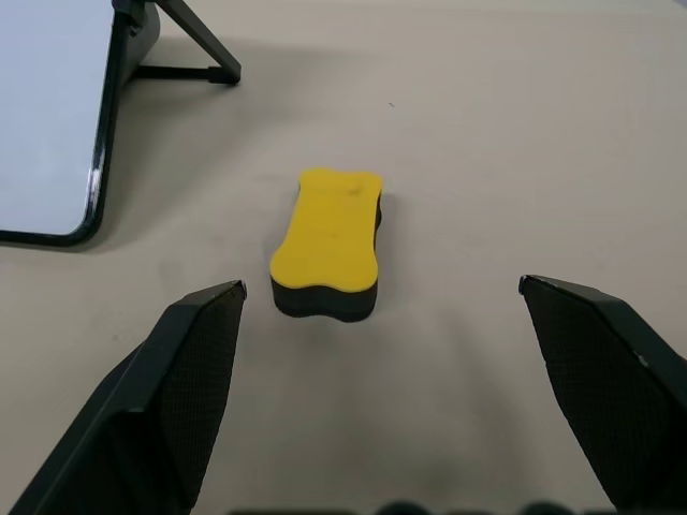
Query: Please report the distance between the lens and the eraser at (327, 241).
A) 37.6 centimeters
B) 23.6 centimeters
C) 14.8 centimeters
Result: C
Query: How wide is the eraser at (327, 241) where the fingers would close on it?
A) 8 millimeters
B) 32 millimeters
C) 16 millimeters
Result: B
